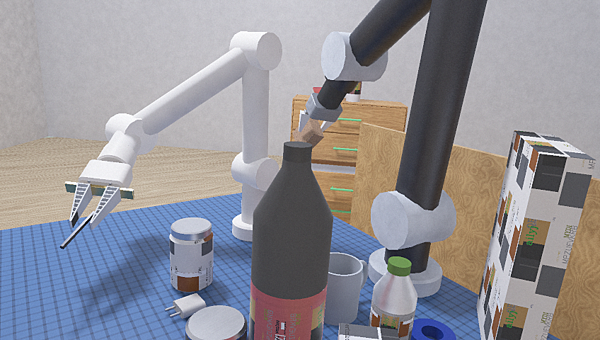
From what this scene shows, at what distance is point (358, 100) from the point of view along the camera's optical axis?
6.953 feet

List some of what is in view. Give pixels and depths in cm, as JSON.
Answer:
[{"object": "box", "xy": [532, 236], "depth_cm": 47.5}, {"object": "jar", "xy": [191, 254], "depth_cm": 65.4}, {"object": "mug", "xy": [344, 287], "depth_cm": 60.3}]

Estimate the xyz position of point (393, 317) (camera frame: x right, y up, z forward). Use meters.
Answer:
(0.120, -0.191, 0.515)

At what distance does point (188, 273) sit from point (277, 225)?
1.090 feet

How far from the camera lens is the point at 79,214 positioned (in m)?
0.63

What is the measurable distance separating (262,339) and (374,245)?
0.51 metres

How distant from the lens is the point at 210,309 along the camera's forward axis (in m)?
0.58

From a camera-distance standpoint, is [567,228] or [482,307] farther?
[482,307]

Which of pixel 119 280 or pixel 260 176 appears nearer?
pixel 119 280

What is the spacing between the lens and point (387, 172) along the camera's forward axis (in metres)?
1.33

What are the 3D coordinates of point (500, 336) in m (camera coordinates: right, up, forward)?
(0.260, -0.215, 0.516)

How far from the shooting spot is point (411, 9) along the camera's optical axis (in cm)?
68.6

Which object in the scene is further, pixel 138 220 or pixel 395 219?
pixel 138 220

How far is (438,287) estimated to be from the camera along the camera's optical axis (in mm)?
726

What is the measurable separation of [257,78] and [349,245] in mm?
413

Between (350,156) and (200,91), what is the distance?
1425mm

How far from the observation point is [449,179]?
1136mm

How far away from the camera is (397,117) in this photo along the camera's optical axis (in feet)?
6.72
